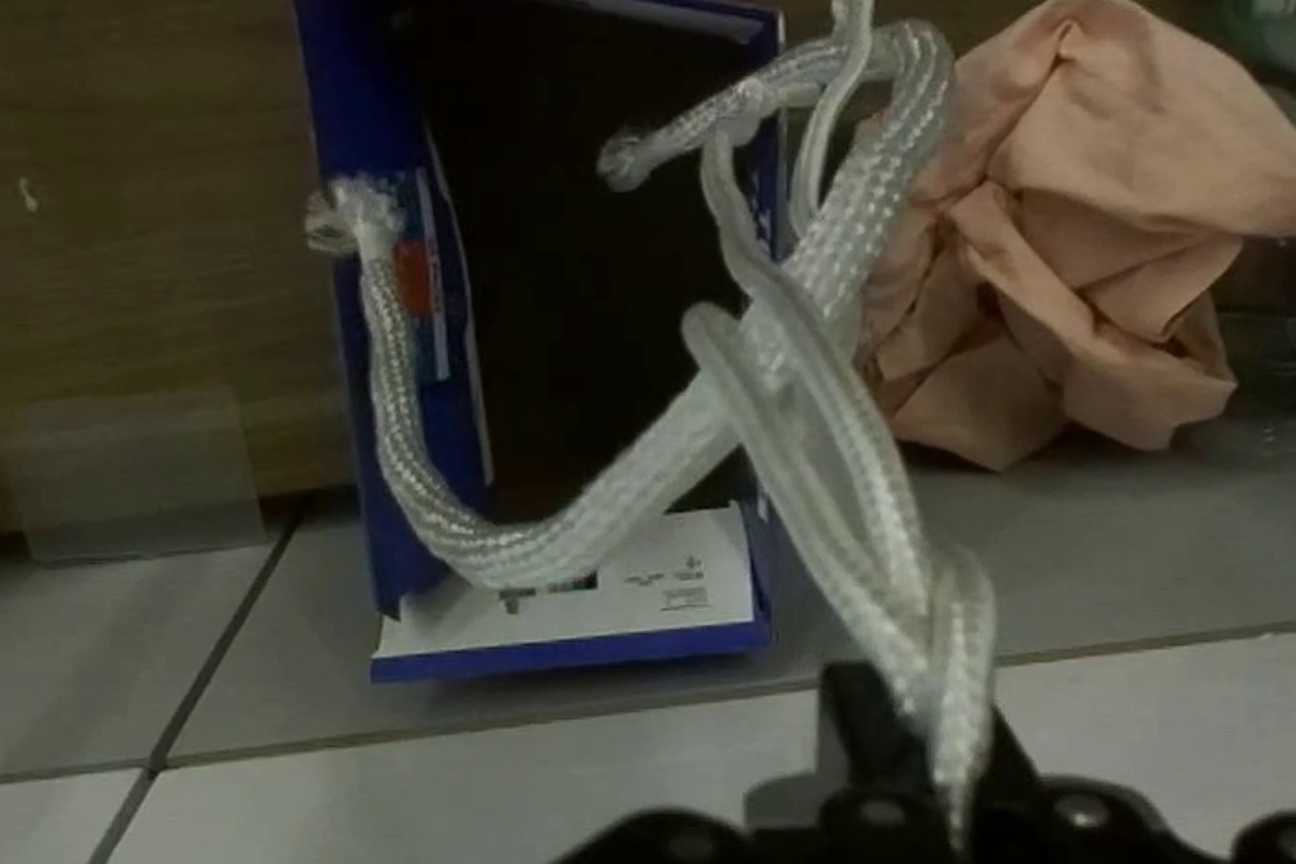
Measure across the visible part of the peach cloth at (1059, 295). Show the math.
True size ≈ 22.9 cm
Edge pixels: (972, 460), (1195, 38)
Size in the image = √((1195 − 972)² + (460 − 38)²) = 477 px
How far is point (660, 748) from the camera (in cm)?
52.1
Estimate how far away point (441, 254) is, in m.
0.540
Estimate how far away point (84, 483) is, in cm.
75.5
